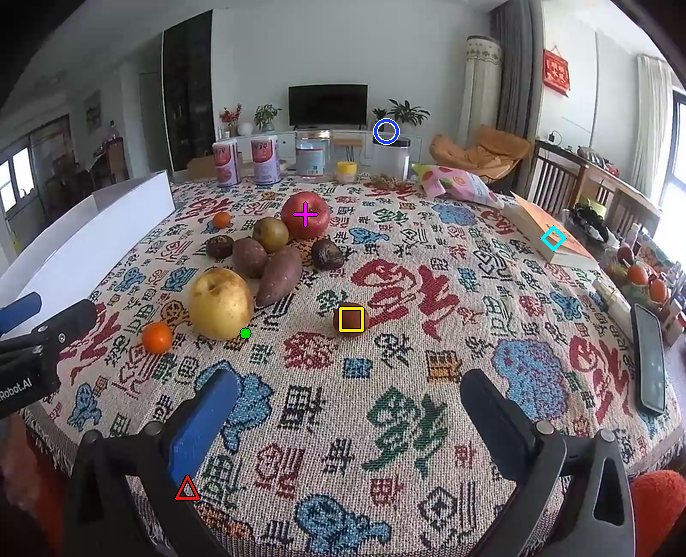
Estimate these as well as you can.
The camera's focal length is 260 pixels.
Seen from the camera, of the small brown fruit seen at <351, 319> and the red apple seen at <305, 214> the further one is the red apple.
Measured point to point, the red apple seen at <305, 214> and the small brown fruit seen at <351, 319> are 17.5 cm apart.
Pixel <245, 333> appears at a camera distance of 23.4 cm.
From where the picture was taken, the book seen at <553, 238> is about 33.9 cm away.
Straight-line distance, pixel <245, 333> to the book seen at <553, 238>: 47.7 cm.
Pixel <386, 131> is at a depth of 244.7 cm.
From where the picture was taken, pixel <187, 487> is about 12.2 cm away.
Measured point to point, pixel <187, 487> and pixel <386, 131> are 305.3 cm apart.
